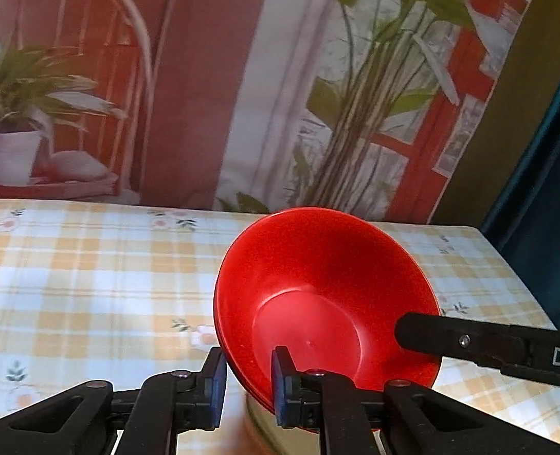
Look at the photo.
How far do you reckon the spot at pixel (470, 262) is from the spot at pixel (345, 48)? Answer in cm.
approximately 38.7 centimeters
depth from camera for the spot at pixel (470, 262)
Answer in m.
approximately 0.583 meters
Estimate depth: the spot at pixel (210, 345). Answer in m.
approximately 0.331 meters
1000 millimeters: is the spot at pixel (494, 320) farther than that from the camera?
no
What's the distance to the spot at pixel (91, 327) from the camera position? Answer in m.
approximately 0.303 meters
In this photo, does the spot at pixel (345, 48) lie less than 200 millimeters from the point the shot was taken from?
no
